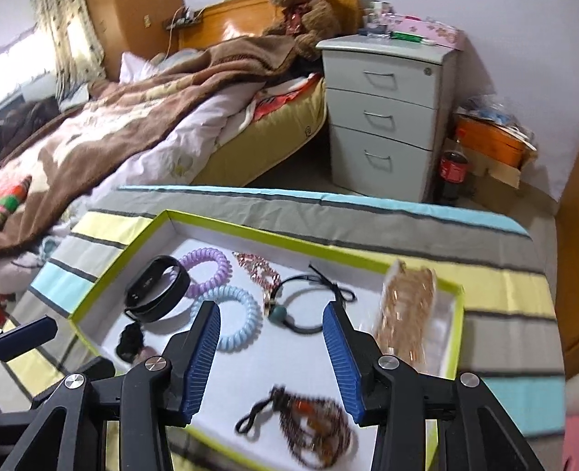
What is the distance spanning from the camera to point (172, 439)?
0.469 feet

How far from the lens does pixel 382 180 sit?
967 mm

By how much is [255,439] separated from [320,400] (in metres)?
0.049

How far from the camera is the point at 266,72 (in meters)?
0.838

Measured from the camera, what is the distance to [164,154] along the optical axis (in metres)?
0.560

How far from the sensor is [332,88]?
2.767ft

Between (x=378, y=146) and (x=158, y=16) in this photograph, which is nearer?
(x=378, y=146)

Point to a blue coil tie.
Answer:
(244, 320)

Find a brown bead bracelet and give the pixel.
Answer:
(313,426)

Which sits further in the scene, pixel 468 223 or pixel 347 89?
pixel 347 89

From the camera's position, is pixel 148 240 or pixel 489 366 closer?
pixel 489 366

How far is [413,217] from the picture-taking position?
0.865ft

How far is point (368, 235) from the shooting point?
0.839 feet

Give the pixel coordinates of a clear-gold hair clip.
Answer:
(407, 316)

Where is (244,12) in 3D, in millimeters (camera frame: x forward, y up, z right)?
(1234, 1278, -227)

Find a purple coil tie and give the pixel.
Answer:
(207, 270)

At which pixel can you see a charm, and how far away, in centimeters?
(278, 314), 19.7 centimeters

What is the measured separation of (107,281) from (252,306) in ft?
0.446

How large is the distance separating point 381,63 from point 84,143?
92.0 cm

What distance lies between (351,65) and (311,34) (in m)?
0.232

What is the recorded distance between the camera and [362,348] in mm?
86

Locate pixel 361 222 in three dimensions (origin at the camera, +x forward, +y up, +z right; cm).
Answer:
(26.8, 1.3, 7.0)

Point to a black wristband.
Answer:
(157, 288)
